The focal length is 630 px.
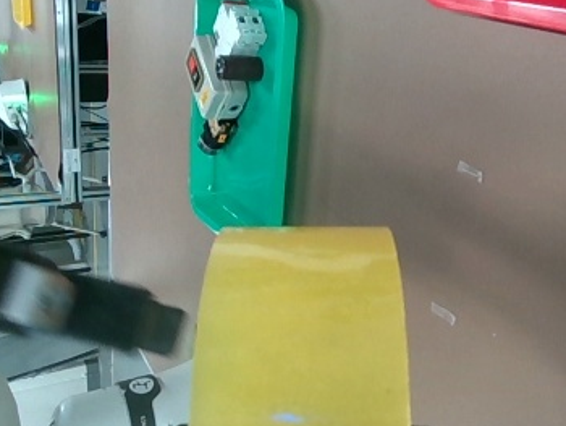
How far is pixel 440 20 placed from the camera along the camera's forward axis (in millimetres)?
503

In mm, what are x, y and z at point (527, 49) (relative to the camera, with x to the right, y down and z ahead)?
(172, -115, 428)

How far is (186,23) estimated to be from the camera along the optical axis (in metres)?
1.02

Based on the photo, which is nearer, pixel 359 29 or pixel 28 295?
pixel 28 295

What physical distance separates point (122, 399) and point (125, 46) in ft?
2.41

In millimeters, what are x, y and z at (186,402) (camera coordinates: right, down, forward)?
(-146, 291, 971)

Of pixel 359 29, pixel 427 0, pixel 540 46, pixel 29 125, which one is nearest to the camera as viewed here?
pixel 540 46

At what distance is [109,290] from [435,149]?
1.150 feet

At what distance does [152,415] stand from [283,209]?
1.378 ft

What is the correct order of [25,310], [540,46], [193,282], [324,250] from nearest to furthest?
1. [324,250]
2. [25,310]
3. [540,46]
4. [193,282]

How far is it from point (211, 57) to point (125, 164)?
0.69 metres

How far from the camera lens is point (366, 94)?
604 millimetres

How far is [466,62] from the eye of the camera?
482 mm

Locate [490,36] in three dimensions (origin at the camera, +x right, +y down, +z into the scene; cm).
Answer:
(15.5, -13.2, 45.8)

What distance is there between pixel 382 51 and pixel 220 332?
48.0cm

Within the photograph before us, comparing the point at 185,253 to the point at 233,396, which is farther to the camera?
the point at 185,253

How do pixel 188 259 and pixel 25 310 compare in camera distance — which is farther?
pixel 188 259

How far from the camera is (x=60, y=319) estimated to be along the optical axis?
0.23m

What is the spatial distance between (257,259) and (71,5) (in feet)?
6.84

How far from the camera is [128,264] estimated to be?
1509mm

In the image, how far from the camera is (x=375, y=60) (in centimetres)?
58.6

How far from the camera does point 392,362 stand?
5.18 inches

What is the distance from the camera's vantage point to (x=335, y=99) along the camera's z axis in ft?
2.14
